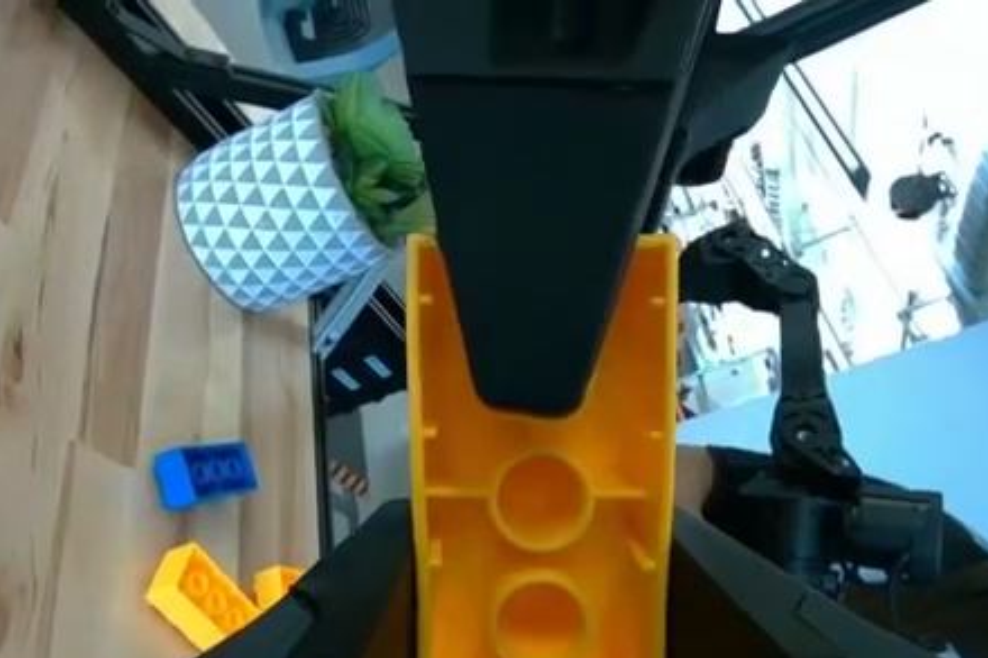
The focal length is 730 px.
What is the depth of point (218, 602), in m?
0.390
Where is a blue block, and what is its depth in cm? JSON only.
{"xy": [207, 470], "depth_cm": 42.2}
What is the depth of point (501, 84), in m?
0.070
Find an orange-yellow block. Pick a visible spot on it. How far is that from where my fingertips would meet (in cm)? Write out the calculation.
Where the fingertips would meet: at (532, 538), depth ≈ 11.0 cm
Orange-yellow block: at (542, 506), depth ≈ 9.3 cm
Ahead = object depth − fingertip depth = 9.3 − 11.0 = -1.7 cm
Right of the fingertips ≈ 0.0 cm
Down from the fingertips ≈ -0.7 cm
Straight-line distance = √(ahead² + right² + down²) = √((-1.7)² + 0.0² + (-0.7)²) = 1.8 cm
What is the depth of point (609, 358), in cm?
9.4
